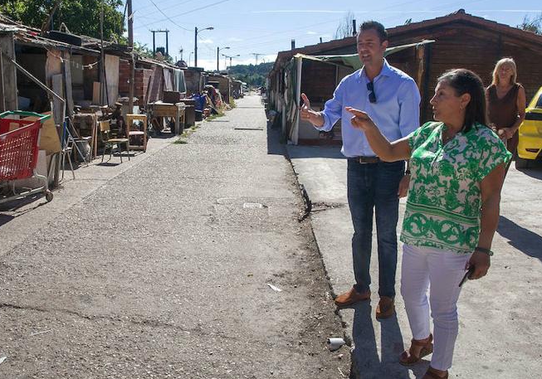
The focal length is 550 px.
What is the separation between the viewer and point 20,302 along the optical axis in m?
4.20

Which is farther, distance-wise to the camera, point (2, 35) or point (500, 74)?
point (2, 35)

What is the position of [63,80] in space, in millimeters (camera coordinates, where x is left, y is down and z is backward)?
(4572, -2390, -11743)

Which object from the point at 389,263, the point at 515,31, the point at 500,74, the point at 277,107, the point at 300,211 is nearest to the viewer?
the point at 389,263

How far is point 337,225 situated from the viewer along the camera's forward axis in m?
6.66

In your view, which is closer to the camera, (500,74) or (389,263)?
(389,263)

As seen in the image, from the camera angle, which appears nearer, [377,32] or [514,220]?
[377,32]

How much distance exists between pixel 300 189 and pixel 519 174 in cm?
405

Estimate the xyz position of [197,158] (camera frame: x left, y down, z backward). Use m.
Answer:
(1.80, -0.73, -13.10)

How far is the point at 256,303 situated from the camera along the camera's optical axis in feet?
14.5

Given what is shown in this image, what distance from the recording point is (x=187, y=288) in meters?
4.69

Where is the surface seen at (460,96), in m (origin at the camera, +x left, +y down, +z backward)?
(-0.89, -0.44, -2.71)

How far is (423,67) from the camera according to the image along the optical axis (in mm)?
14384

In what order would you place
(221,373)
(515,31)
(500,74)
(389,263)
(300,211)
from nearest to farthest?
(221,373) → (389,263) → (500,74) → (300,211) → (515,31)

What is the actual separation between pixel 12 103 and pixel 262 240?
528cm

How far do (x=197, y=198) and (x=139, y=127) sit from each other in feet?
22.7

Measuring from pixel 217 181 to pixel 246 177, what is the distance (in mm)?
720

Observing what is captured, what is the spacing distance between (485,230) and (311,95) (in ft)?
50.3

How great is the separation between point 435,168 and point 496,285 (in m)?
2.40

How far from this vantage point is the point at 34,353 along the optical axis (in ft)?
11.2

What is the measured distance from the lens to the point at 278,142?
17163 millimetres

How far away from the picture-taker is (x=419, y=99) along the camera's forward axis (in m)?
3.77

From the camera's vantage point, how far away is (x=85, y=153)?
11.9 meters
